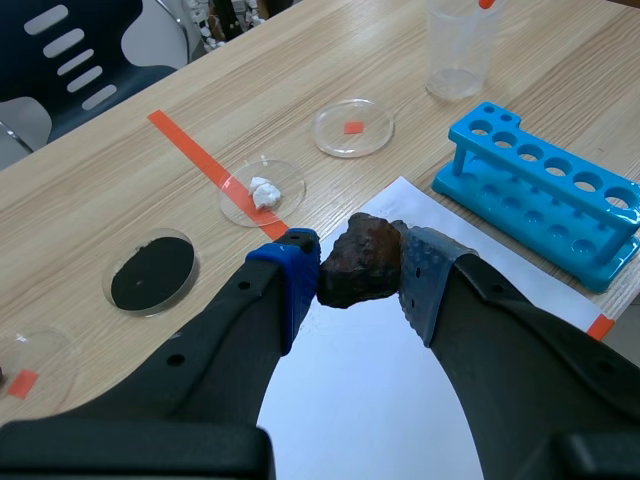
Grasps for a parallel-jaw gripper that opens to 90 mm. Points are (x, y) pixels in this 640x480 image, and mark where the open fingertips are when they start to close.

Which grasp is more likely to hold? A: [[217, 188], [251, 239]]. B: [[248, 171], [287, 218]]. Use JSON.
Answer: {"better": "B", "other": "misses"}

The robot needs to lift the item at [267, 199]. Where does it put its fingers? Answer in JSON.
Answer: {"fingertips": [[230, 208], [299, 181]]}

